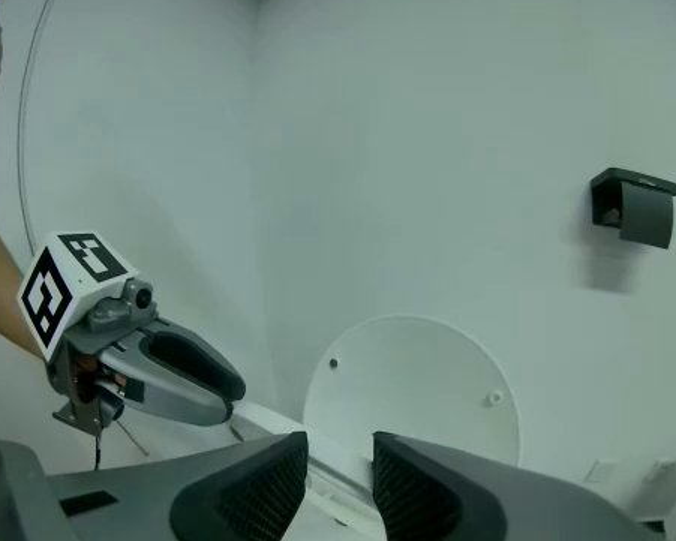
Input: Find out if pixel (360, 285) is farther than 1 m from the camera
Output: no
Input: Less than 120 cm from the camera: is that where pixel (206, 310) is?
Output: yes
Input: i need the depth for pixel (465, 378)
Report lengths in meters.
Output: Approximately 0.256 m.
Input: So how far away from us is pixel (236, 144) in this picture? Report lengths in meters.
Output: Estimated at 0.811 m.
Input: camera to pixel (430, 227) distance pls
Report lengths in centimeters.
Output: Estimated at 54.2 cm.
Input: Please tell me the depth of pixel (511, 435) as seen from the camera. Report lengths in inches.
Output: I'd estimate 7.9 in.
